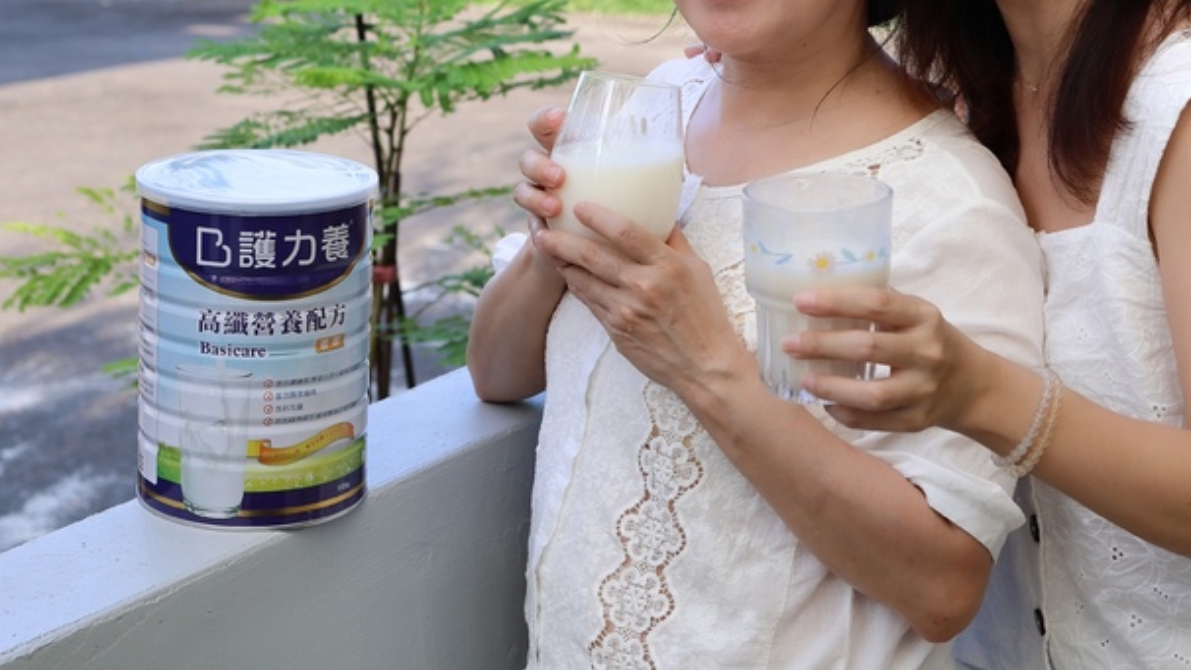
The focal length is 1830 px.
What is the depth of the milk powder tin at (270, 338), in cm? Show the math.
Edge pixels: (254, 151), (254, 528)
Physical size ~ 30.7 cm
Apparent size = 528 - 151 = 377 px
Distance from the camera = focal length * physical size / apparent size = 1830 * 30.7 / 377 = 149.0 cm
